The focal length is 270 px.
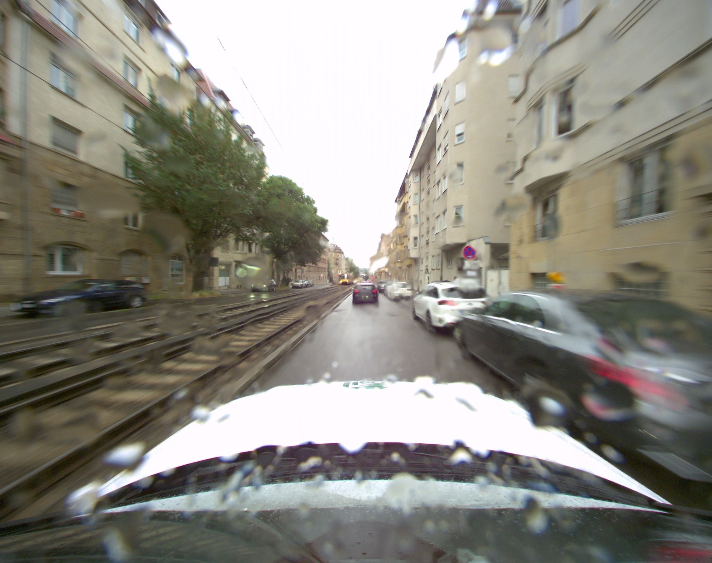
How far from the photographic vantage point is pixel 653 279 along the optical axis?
6.14 meters

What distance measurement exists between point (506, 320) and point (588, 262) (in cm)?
621

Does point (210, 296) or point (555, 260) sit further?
point (210, 296)

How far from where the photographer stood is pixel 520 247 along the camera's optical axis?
11.2 m

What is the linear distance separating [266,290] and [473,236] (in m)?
23.8

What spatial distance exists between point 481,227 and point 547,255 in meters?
8.17

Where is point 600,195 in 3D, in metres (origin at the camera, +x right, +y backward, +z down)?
(6.67, -7.41, -2.32)

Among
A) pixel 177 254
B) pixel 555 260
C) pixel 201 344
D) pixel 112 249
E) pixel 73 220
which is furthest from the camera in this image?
pixel 177 254

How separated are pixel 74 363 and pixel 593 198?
1299 cm

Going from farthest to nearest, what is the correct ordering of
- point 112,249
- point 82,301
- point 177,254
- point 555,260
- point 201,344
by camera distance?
point 177,254 > point 112,249 > point 82,301 > point 555,260 > point 201,344

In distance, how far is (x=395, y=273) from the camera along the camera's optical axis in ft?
190

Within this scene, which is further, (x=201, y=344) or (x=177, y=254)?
(x=177, y=254)

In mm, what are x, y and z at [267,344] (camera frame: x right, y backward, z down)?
(-2358, -6695, 1612)

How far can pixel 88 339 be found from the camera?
22.2 ft

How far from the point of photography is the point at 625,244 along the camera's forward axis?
6.70 metres

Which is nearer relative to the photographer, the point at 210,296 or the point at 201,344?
the point at 201,344

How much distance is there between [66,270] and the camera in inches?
593

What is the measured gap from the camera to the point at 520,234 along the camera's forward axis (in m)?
11.3

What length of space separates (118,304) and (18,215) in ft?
20.3

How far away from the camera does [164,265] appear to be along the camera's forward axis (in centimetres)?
2201

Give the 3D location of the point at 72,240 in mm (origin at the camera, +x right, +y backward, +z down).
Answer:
(-16067, -14865, -2189)

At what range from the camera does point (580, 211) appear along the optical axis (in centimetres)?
809

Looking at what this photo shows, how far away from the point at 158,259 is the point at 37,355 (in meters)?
17.9
